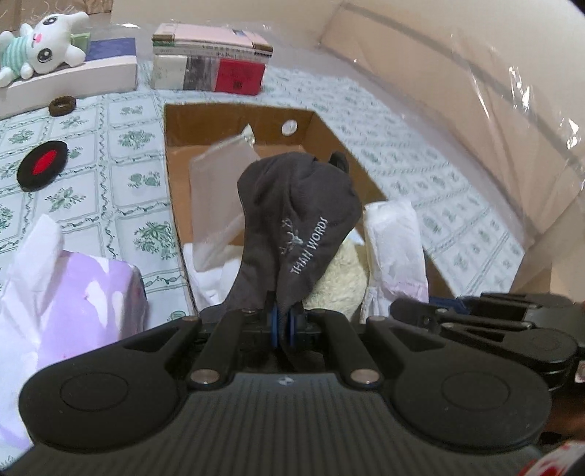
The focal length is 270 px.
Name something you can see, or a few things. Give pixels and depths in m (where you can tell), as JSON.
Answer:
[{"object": "dark grey cap", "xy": [296, 216], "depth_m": 0.141}, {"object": "purple tissue pack", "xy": [73, 311], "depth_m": 0.110}, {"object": "clear plastic bag", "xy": [219, 183]}, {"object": "brown ring", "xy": [62, 105]}, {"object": "plush bunny", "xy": [40, 51]}, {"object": "open cardboard box", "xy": [234, 117], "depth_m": 0.328}]

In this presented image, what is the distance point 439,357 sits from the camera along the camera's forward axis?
0.061 metres

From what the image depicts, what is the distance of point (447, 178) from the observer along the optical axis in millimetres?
597

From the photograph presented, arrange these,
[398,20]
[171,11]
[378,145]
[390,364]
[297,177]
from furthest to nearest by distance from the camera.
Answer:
[398,20], [171,11], [378,145], [297,177], [390,364]

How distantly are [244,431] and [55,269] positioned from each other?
0.140 m

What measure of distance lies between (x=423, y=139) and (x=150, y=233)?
78.4cm

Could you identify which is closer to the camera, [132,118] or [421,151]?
[132,118]

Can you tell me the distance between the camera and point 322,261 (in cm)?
13.7

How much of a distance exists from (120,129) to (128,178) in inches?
4.40

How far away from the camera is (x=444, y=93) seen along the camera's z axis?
0.925 metres

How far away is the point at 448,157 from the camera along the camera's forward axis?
71.1 cm

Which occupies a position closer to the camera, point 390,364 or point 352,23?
point 390,364

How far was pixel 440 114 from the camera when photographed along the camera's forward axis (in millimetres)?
968

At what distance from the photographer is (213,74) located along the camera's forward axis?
1.474 ft

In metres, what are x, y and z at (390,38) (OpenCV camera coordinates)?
(0.530, -0.972, 1.048)

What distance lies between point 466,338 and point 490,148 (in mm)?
1085

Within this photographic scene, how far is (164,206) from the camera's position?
26.1 cm

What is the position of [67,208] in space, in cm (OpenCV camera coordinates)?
(-22.6, -2.5, 21.7)
